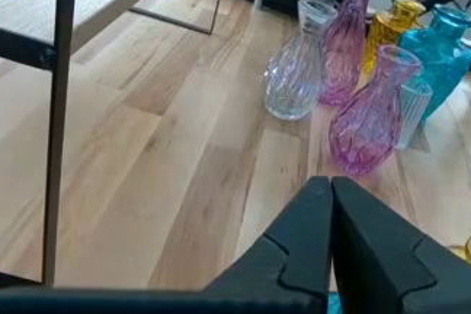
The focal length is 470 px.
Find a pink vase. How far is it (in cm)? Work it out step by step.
Position in the image: (365, 124)
Endpoints: (354, 97), (399, 126)
Apparent span = sqrt((399 - 354)^2 + (126 - 97)^2) = 54 px
Real span ≈ 4.6 cm
Depth = focal length * real span / apparent span = 470 * 4.6 / 54 = 40.0 cm
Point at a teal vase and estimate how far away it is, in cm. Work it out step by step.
Position in the image: (445, 55)
Endpoints: (408, 30), (459, 81)
Apparent span = sqrt((459 - 408)^2 + (81 - 30)^2) = 72 px
Real span ≈ 7.8 cm
Depth = focal length * real span / apparent span = 470 * 7.8 / 72 = 50.9 cm
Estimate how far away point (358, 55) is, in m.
0.519
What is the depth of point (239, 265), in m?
0.065
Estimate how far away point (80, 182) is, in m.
0.317
